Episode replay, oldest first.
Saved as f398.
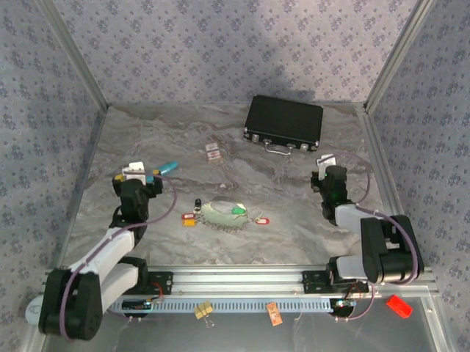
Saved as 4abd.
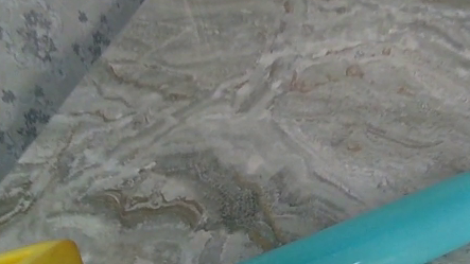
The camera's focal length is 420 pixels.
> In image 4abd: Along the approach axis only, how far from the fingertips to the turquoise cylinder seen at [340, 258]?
roughly 7.1 cm
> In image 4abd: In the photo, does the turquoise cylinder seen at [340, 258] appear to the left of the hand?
no
